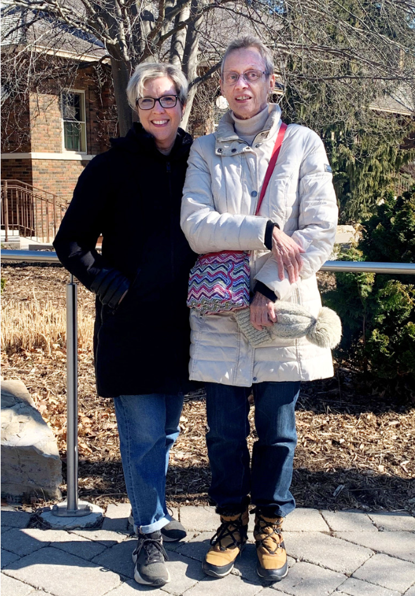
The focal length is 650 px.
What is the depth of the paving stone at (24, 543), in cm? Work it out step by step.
Edge pixels: (0, 540), (48, 543)
Real size ≈ 21.4 cm
Apparent size = √((48 − 0)² + (543 − 540)²) = 48 px
Distance from the camera = focal length × real size / apparent size = 650 × 21.4 / 48 = 289.8 cm
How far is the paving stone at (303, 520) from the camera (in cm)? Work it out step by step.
Edge pixels: (283, 527), (329, 527)
Real size ≈ 21.6 cm
Apparent size = 329 − 283 = 46 px
Distance from the camera = focal length × real size / apparent size = 650 × 21.6 / 46 = 305.2 cm
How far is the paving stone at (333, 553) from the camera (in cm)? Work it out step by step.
Edge pixels: (283, 534), (366, 560)
Real size ≈ 37.7 cm
Apparent size = √((366 − 283)² + (560 − 534)²) = 87 px
Distance from the camera = focal length × real size / apparent size = 650 × 37.7 / 87 = 281.7 cm
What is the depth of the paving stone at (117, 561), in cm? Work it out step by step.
Edge pixels: (91, 559), (132, 559)
Real size ≈ 17.2 cm
Apparent size = 132 − 91 = 41 px
Distance from the camera = focal length × real size / apparent size = 650 × 17.2 / 41 = 272.7 cm
